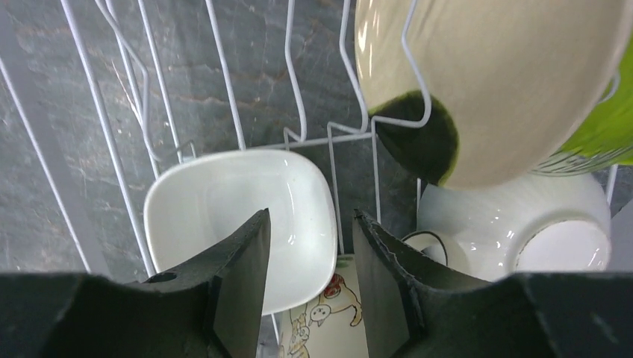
Operator: Lateral offset, tool tip to the mug @ (322, 327)?
Robot: About 6 millimetres right, I think.
Operator: I need the approach-axis distance from the fingertips to the white bowl @ (531, 224).
Robot: Close to 10 millimetres.
Operator: The white bowl @ (531, 224) - right of the hand or not? Yes or no?
Robot: Yes.
